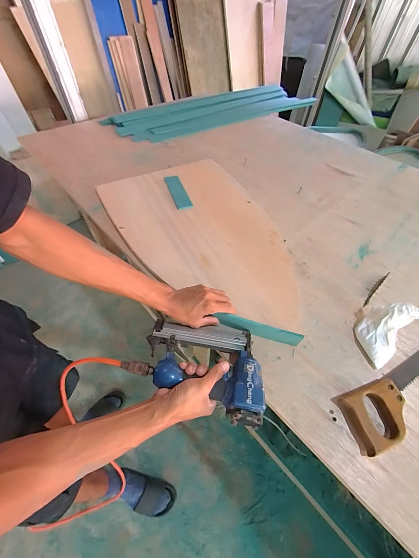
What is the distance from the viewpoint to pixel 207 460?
1.01 m

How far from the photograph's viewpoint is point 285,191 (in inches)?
32.23

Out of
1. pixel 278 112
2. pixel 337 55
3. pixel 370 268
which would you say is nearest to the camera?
pixel 370 268

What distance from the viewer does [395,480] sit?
1.209ft

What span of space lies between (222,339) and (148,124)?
3.784ft

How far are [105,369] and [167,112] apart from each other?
4.544 feet

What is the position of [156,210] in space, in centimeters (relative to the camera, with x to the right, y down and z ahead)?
(-17.2, -22.6, 73.7)

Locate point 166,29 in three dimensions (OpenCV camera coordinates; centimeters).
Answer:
(-36.2, -210.7, 186.3)

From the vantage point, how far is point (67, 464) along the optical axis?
284 millimetres

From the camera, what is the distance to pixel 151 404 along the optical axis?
14.05 inches

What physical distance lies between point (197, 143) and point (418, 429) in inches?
46.38

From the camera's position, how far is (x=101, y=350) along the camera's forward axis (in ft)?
4.23

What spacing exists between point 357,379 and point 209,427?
0.84m

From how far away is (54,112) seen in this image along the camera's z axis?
5.741 ft

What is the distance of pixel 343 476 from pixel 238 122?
4.826 ft

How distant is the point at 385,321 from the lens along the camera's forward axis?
473mm

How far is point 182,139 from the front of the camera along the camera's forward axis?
1054 millimetres

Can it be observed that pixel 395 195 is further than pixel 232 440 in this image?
No

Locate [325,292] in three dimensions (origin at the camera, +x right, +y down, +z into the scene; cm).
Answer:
(29.7, 3.3, 57.9)

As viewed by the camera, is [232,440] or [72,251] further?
[232,440]

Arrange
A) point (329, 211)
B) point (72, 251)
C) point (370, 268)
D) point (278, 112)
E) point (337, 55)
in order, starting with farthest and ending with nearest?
point (337, 55), point (278, 112), point (329, 211), point (370, 268), point (72, 251)

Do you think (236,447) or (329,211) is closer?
(329,211)

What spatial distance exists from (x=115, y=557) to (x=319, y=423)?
3.316 feet
